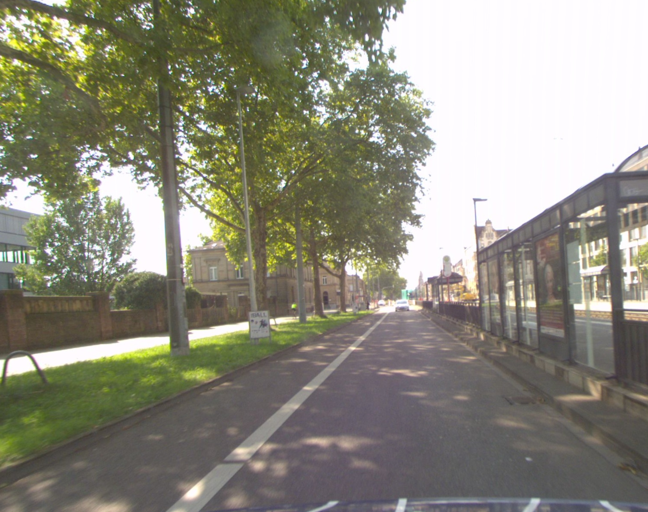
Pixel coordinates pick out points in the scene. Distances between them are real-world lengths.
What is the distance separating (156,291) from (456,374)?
926 inches

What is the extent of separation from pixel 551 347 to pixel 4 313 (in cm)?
2023

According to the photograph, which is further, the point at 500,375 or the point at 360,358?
the point at 360,358

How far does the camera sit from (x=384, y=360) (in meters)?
10.1

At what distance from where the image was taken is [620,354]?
3.83 meters

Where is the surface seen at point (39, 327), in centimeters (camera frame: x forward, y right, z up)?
(1953, -1181, -325)

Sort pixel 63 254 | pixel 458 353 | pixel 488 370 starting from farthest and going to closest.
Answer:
1. pixel 63 254
2. pixel 458 353
3. pixel 488 370

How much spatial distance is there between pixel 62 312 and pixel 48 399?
49.4ft

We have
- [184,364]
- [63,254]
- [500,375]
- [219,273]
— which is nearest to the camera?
[500,375]

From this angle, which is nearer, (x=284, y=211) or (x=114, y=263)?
(x=284, y=211)

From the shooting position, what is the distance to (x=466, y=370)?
315 inches

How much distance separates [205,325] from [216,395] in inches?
1041

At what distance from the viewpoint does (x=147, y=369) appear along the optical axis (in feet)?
35.5

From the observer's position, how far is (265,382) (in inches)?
327

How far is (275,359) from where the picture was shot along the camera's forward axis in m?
11.0

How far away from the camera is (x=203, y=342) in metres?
18.3

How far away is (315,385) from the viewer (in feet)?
25.3

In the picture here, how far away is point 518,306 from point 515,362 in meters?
1.24

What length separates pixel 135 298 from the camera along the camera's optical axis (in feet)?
86.7

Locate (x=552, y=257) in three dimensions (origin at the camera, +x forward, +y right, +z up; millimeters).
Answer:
(6009, 3850, 0)

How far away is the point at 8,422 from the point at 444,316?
21.0 metres

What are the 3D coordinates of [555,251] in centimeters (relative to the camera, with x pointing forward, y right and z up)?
(579, 377, 11)

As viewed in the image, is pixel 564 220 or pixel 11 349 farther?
pixel 11 349
